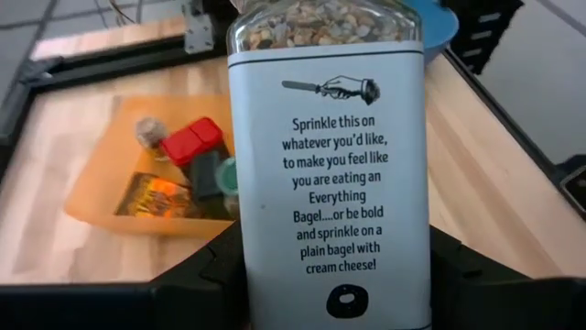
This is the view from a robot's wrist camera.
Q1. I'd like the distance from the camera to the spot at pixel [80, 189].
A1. 33.8 cm

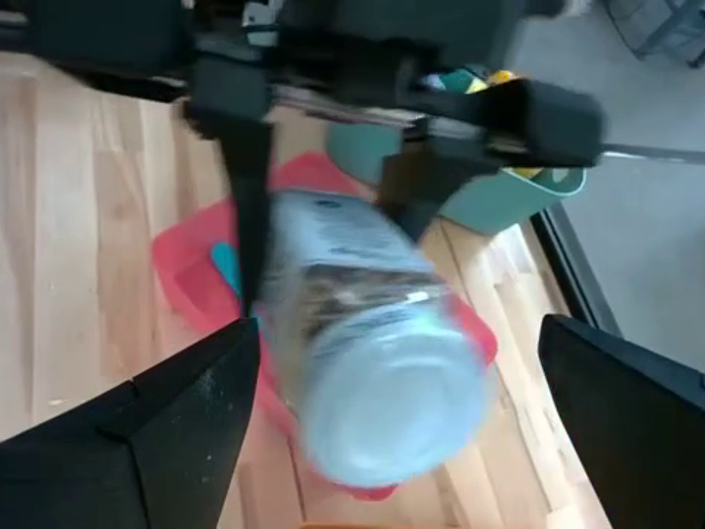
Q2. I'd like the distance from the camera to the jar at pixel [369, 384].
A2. 10.6 cm

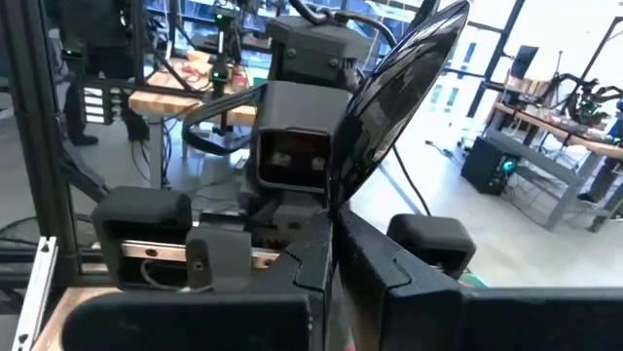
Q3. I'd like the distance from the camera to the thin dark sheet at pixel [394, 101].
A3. 9.1 cm

